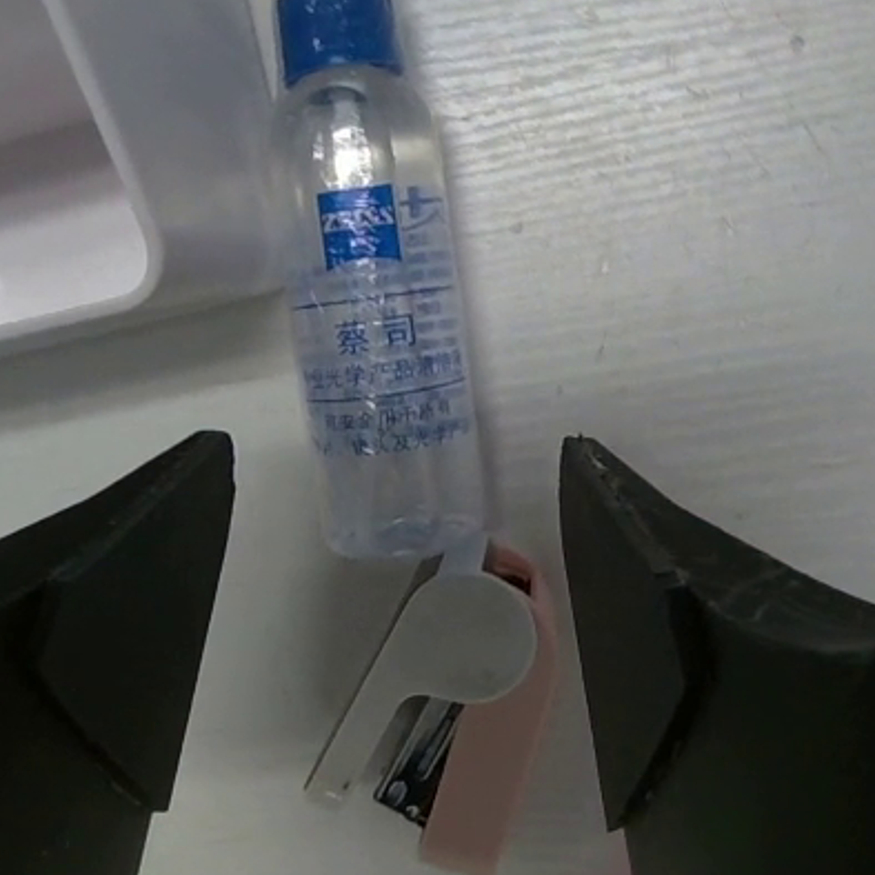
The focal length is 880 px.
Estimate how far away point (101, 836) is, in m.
0.09
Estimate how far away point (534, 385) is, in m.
0.18
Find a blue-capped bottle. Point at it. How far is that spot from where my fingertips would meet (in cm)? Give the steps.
Where the fingertips would meet: pixel (391, 455), depth: about 14.9 cm
Blue-capped bottle: pixel (378, 305), depth: about 15.9 cm
Ahead = object depth - fingertip depth = 15.9 - 14.9 = 1.0 cm
Right of the fingertips: about -0.3 cm
Down from the fingertips: about -2.6 cm
Distance = sqrt(ahead^2 + right^2 + down^2) = sqrt(1.0^2 + (-0.3)^2 + (-2.6)^2) = 2.8 cm
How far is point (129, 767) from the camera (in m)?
0.10
